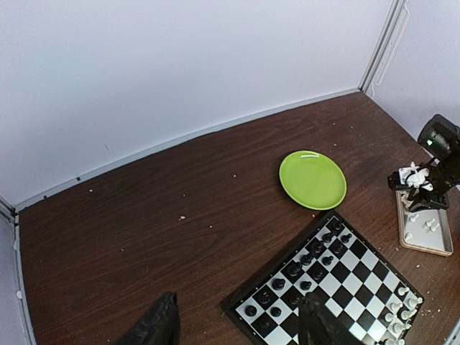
end effector lateral offset to the green plate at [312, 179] (cm; count right as positive) = 15.7
remaining gripper advance to the board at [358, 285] (cm) = 19.2
fingers to the green plate forward along the gripper's axis (cm) = 39.5
the board left-right relation to gripper = right
